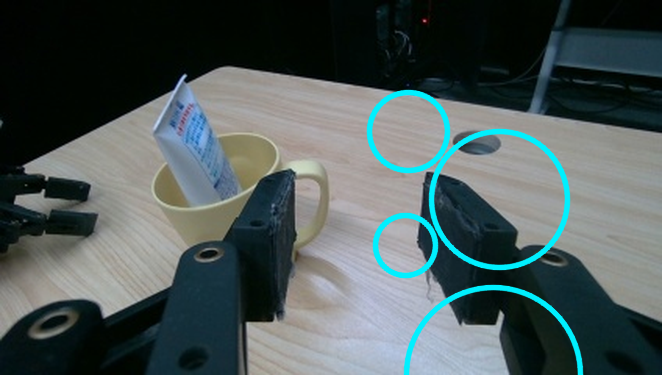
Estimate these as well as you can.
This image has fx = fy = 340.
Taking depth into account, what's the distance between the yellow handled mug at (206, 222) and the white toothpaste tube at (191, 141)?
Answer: Just about 2.0 inches.
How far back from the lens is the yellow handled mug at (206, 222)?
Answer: Depth: 8.1 inches.
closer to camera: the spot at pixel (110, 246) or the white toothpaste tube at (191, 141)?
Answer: The closer one is the white toothpaste tube at (191, 141).
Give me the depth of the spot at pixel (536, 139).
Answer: About 14.4 inches.
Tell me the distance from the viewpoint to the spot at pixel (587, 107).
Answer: It's about 62.6 inches away.
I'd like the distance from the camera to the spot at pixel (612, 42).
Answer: The spot at pixel (612, 42) sits about 49.1 inches away.
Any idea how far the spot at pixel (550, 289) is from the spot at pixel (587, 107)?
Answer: approx 77.6 inches
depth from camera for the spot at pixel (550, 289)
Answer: It's about 2.3 inches away.
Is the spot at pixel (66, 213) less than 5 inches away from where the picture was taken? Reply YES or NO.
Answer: NO.
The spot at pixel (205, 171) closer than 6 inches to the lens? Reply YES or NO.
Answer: NO.
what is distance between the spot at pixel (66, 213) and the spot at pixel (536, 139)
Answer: I'd say 19.2 inches.
